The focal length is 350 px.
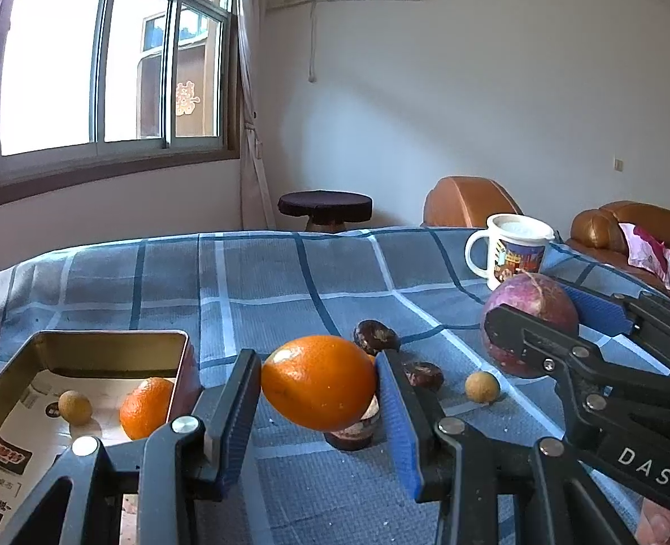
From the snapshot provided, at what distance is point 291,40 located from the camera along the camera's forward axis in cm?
225.3

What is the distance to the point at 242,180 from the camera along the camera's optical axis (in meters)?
2.414

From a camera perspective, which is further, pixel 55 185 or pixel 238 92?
pixel 238 92

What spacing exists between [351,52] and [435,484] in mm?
2734

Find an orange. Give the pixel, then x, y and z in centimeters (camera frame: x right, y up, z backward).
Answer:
(320, 383), at (-0.4, -3.5, -10.7)

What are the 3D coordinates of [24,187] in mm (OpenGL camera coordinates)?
(-1027, 282, -782)

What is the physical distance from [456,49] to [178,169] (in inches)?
82.00

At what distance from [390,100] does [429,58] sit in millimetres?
453

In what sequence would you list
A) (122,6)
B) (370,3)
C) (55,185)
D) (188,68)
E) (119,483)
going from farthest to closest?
1. (370,3)
2. (188,68)
3. (122,6)
4. (55,185)
5. (119,483)

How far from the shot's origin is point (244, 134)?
91.05 inches

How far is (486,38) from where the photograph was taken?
6.421 feet

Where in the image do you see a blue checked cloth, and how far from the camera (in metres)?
(289, 286), 0.407 metres

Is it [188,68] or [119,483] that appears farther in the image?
[188,68]

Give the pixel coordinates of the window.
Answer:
(108, 66)

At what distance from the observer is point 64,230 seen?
99.8cm

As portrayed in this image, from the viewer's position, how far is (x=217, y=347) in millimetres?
299

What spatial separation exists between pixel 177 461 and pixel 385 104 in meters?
2.620

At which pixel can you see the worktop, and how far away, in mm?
[255, 286], 398 mm

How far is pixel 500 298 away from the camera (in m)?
0.147

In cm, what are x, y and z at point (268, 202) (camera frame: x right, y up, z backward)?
(-49.2, 52.1, -252.6)

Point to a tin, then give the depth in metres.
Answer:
(46, 377), 0.211 metres

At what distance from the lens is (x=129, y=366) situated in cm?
24.0
